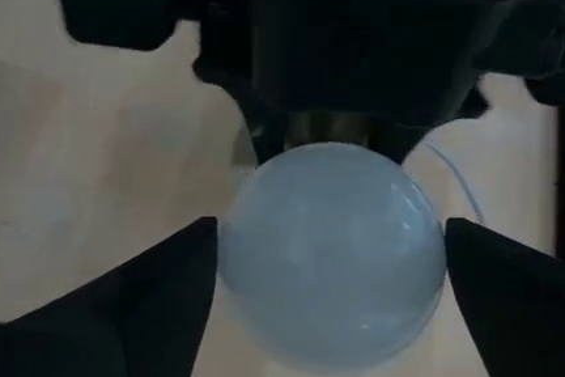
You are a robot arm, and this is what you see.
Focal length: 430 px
Input: Let's figure out how wide the lightbulb is. Round it.
Output: roughly 6 centimetres
Input: Estimate the distance from the camera to the lightbulb. Round it.
Output: Estimated at 10 centimetres.
